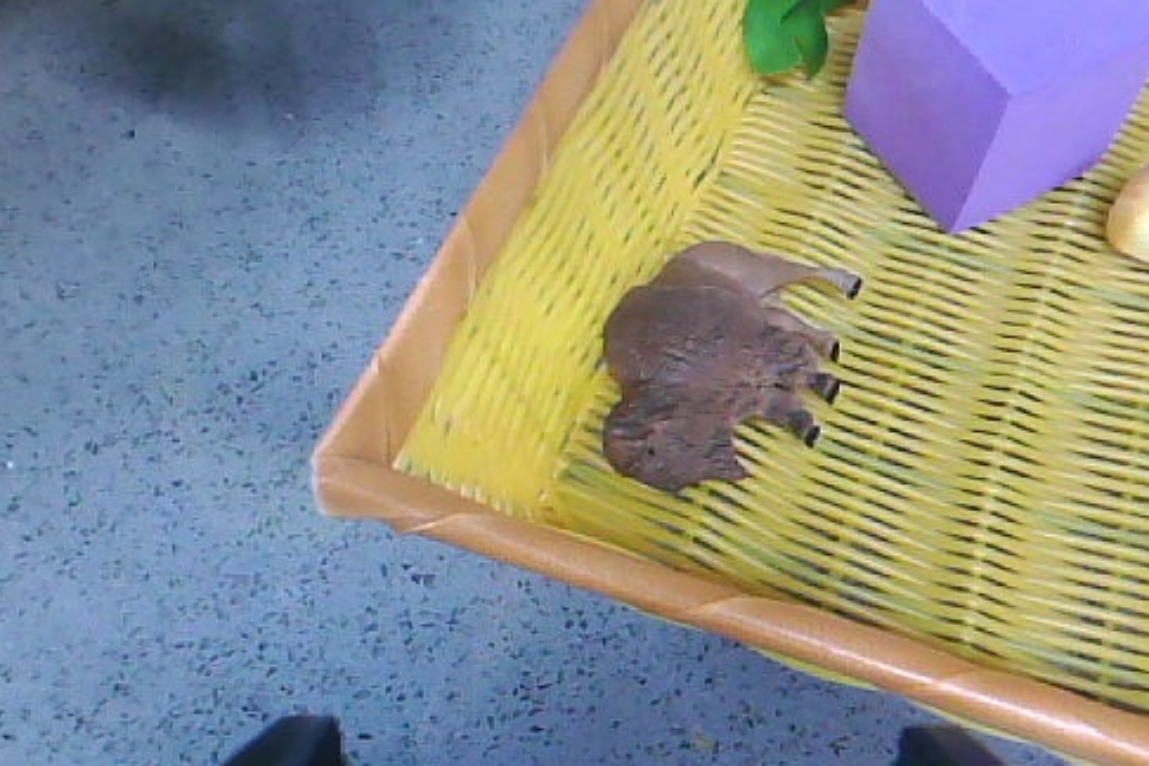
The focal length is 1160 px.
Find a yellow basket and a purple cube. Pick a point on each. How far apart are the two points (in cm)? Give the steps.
Yellow basket: at (1036, 535), depth ≈ 30.1 cm
Purple cube: at (994, 86), depth ≈ 31.4 cm
Difference across the image ≈ 12.0 cm
Depth difference = 31.4 − 30.1 = 1.3 cm
Total distance = √(difference across the image² + depth difference²) = √(12.0² + 1.3²) = 12.1 cm
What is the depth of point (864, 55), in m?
0.357
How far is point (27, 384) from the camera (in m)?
0.327
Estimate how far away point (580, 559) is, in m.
0.224
